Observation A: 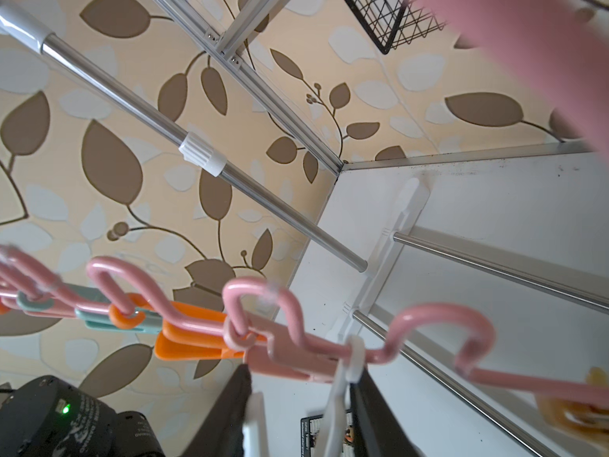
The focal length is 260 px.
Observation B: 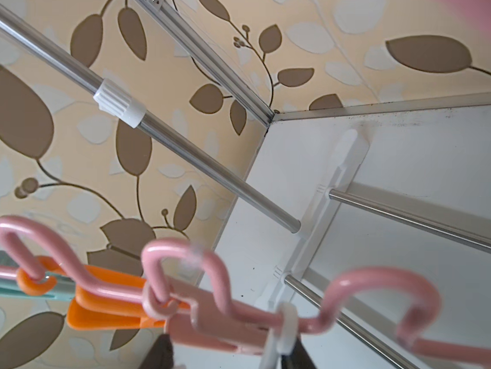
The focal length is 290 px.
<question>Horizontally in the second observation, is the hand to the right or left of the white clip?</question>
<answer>right</answer>
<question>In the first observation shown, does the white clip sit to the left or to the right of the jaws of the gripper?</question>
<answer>left</answer>
